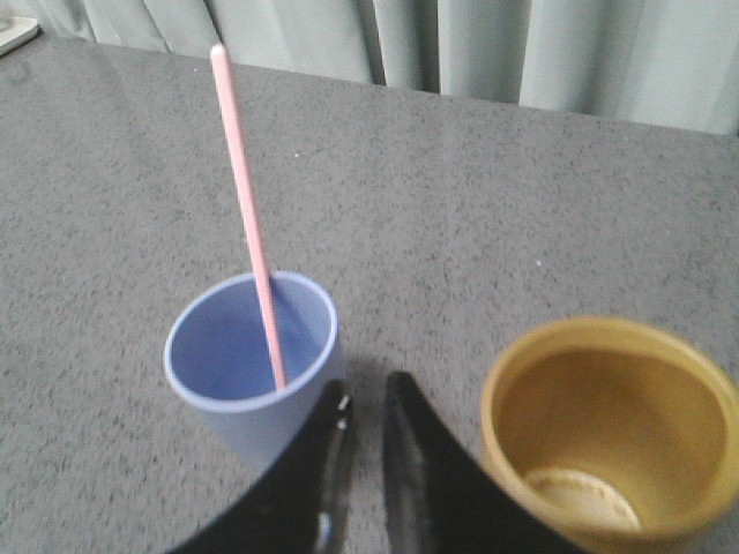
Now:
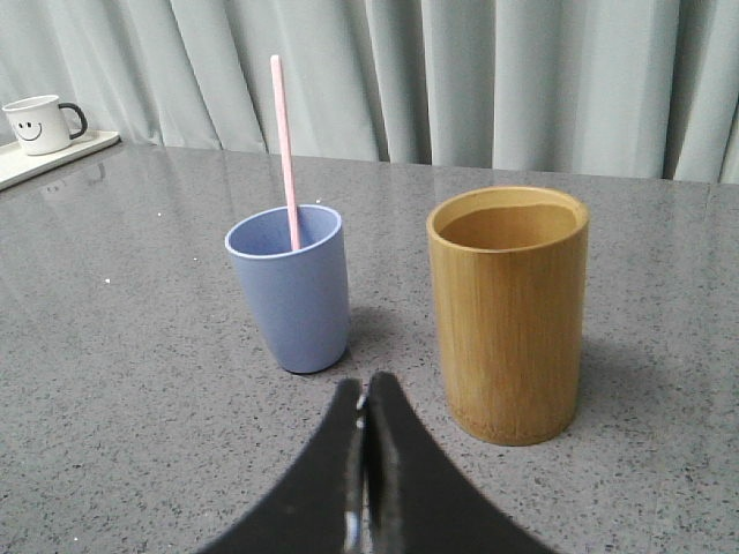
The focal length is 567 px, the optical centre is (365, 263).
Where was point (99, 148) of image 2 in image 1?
[20, 42]
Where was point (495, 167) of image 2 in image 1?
[524, 104]
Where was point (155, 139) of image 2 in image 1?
[84, 32]
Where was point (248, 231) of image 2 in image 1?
[200, 316]
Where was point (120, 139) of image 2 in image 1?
[41, 29]
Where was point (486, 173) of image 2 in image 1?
[513, 112]
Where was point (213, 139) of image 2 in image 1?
[156, 38]
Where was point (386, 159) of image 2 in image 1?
[381, 82]
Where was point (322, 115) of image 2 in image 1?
[296, 20]
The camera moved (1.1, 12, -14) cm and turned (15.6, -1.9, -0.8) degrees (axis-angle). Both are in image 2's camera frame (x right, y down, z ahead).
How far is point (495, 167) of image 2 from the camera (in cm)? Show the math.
Same point in image 1: (524, 104)
Lens distortion: small
Corrected for the turn = (524, 104) rotated by (-15.6, 1.9, 0.8) degrees = (539, 264)
Parallax in y = 264 - 167 = 97 px
Pixels from centre = 264 - 263 = 1 px
Depth = (focal length * move down - pixels from centre * move ahead) / parallax = (567 * 12 - 1 * (-14)) / 97 = (6804 - (-14)) / 97 = 6818 / 97 = 70.3 cm
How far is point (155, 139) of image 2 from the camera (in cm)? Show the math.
Same point in image 1: (84, 32)
Lens distortion: small
Corrected for the turn = (84, 32) rotated by (-15.6, 1.9, 0.8) degrees = (127, 196)
Parallax in y = 196 - 139 = 57 px
Pixels from centre = 196 - 263 = -67 px
Depth = (focal length * move down - pixels from centre * move ahead) / parallax = (567 * 12 - (-67) * (-14)) / 57 = (6804 - 938) / 57 = 5866 / 57 = 102.9 cm
